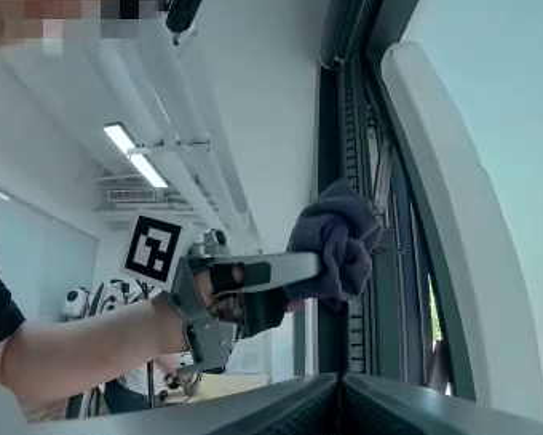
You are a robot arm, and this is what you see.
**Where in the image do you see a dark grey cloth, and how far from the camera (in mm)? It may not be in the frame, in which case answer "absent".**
[339, 247], 210 millimeters

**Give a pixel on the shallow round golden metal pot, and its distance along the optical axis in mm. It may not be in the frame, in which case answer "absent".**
absent

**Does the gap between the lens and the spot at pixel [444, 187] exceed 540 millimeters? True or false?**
false

